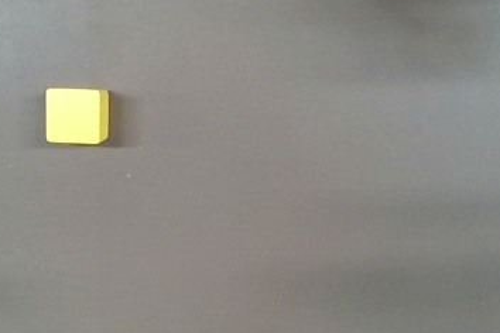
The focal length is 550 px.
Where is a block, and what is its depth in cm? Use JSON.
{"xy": [75, 116], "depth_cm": 49.6}
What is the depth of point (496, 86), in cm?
52.6
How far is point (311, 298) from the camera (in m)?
0.571
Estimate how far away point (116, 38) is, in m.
0.532
